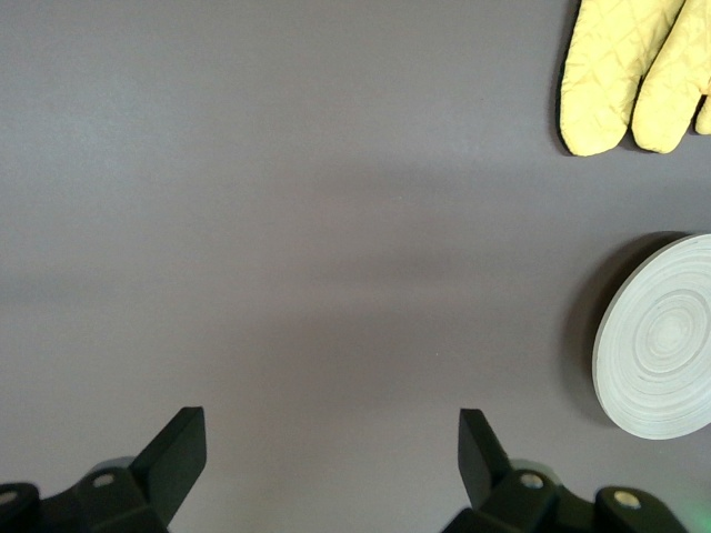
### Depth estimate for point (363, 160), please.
46.4 cm

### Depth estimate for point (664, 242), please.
57.8 cm

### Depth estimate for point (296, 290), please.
48.3 cm

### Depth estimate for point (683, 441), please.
68.4 cm

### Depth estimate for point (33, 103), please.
38.6 cm

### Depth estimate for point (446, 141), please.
47.8 cm

